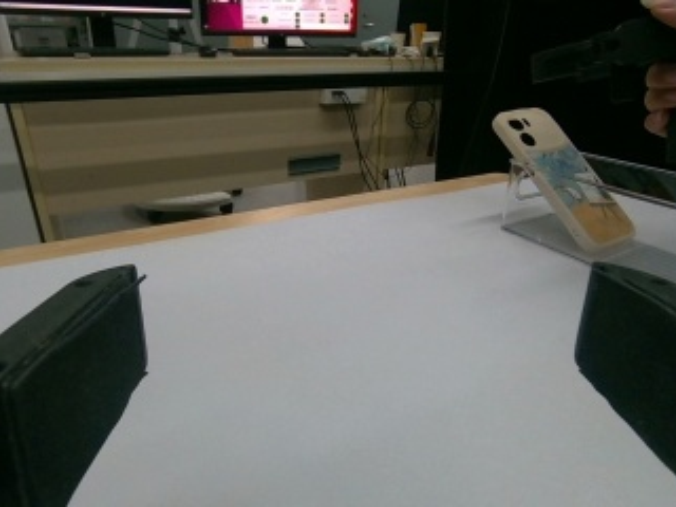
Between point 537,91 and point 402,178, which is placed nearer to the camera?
point 537,91

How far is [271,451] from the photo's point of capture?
0.217 metres

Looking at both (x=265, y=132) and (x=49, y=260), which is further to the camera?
(x=265, y=132)

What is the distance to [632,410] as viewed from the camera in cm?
8.4

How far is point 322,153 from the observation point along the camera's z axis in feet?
5.499

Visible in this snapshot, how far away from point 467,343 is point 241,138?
134.2 centimetres

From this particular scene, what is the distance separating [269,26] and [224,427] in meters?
1.797

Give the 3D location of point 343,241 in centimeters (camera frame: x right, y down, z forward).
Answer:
(0.4, -1.1, 44.7)

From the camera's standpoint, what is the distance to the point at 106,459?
0.677 ft

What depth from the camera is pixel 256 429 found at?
22.8 centimetres

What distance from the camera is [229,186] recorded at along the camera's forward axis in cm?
155.4

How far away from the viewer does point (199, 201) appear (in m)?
2.061

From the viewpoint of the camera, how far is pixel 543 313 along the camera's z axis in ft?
1.120

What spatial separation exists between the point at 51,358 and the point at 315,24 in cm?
194.4

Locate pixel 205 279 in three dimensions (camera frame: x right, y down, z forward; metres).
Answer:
(-0.108, 0.022, 0.369)

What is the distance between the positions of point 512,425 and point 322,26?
183.8cm

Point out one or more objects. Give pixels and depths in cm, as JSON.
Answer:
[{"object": "phone case", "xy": [565, 180], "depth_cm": 45.5}]

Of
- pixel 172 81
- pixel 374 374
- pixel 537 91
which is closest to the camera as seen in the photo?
pixel 374 374
